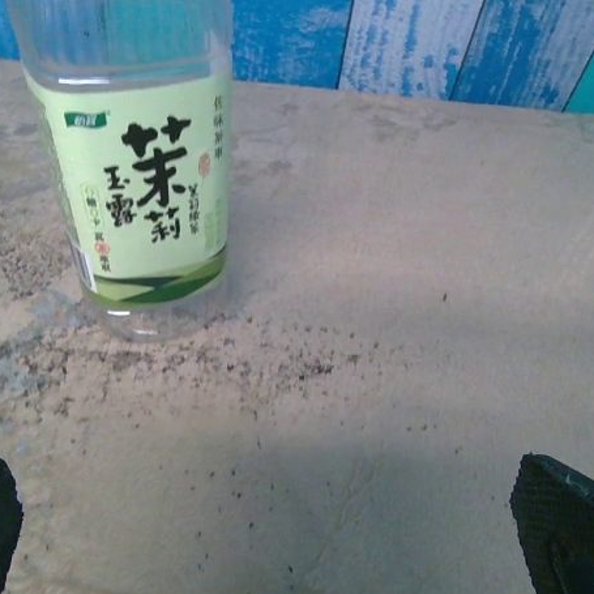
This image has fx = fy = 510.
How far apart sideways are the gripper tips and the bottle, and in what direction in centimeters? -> left by 3.7
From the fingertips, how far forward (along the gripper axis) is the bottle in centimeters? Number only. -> 7.9
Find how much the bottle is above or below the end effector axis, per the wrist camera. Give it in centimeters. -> up by 6.5
